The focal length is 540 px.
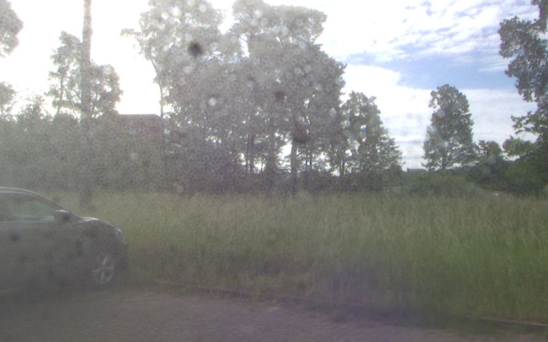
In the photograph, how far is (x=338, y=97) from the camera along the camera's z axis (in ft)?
169

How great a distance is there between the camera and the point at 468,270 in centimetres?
708

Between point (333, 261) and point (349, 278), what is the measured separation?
1.97 ft

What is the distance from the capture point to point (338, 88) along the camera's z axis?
51333 mm

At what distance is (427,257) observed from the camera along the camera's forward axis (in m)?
7.59

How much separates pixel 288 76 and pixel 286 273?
141 feet

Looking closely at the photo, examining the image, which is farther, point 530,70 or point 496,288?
point 530,70

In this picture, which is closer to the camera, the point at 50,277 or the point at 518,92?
the point at 50,277

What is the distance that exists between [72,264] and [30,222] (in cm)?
88

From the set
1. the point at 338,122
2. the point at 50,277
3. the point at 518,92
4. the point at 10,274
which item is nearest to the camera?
the point at 10,274

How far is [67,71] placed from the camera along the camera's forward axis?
71183 mm

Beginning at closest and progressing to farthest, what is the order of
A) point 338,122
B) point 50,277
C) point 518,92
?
point 50,277, point 518,92, point 338,122

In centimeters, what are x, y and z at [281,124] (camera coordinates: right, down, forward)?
(83, -495, 5991)

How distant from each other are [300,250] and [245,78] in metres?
43.6

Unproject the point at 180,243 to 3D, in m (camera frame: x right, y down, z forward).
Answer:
(-1.72, 1.26, 9.68)

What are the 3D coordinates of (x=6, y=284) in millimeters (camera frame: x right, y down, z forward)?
(-3468, 1410, 6817)

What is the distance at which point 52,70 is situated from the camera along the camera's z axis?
7091 cm

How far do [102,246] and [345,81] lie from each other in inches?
1847

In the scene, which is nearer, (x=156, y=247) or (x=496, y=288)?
(x=496, y=288)

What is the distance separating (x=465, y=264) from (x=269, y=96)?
5383 cm

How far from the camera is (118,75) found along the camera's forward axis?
70125 millimetres

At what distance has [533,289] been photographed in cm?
678

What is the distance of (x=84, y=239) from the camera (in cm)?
790
